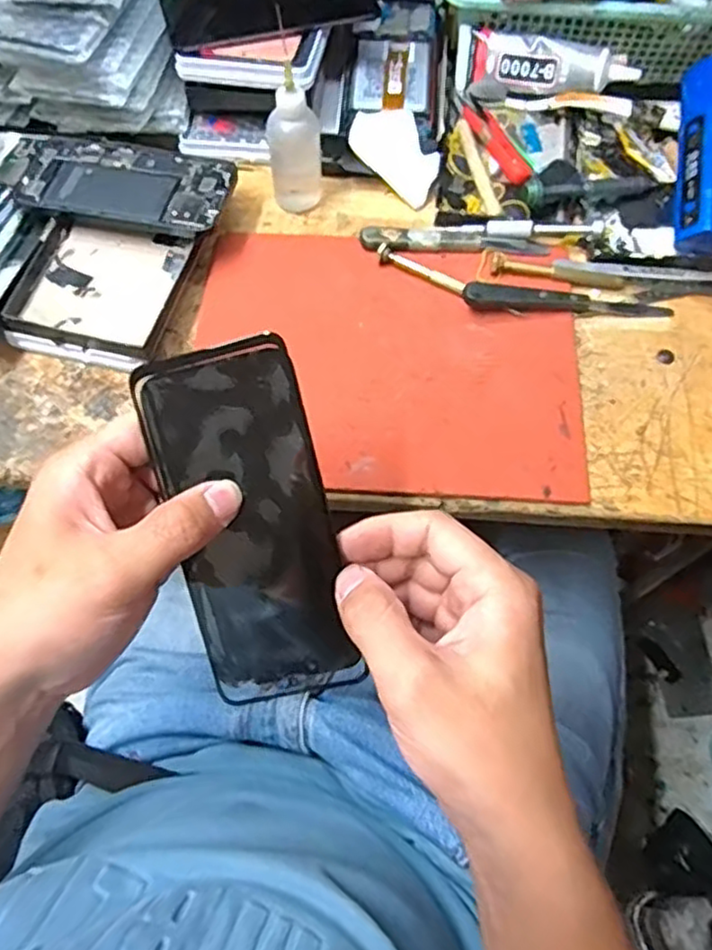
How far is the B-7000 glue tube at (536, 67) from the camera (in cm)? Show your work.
Opposite edges: (456, 52), (640, 78)
Real size across the view ≈ 14.7 cm
Apparent size = sqrt((640 - 456)^2 + (78 - 52)^2) = 186 px
Focal length ≈ 690 px
Distance from the camera = focal length * real size / apparent size = 690 * 14.7 / 186 = 54.5 cm
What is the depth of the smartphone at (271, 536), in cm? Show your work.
Opposite edges: (203, 350), (295, 694)
Real size across the view ≈ 15.7 cm
Apparent size = sqrt((295 - 203)^2 + (694 - 350)^2) = 356 px
Distance from the camera = focal length * real size / apparent size = 690 * 15.7 / 356 = 30.4 cm
